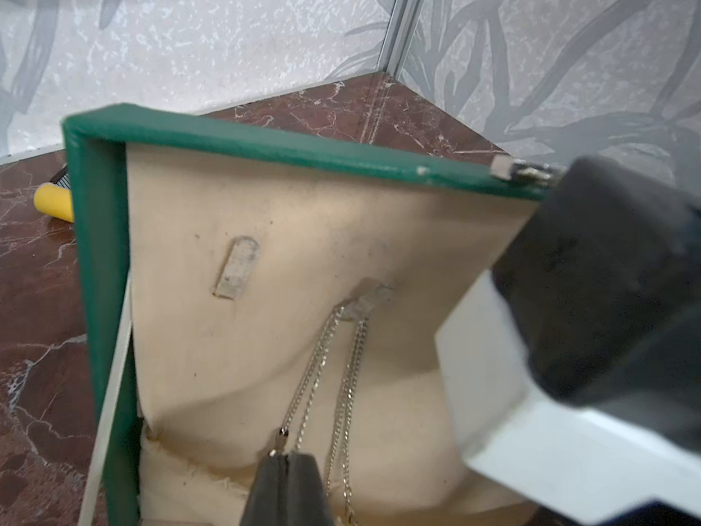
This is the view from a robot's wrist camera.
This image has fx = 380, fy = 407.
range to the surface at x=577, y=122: 57 centimeters
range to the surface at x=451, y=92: 66 centimeters
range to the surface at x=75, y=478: 19 centimeters
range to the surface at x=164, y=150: 9 centimeters
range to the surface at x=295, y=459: 9 centimeters
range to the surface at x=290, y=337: 12 centimeters
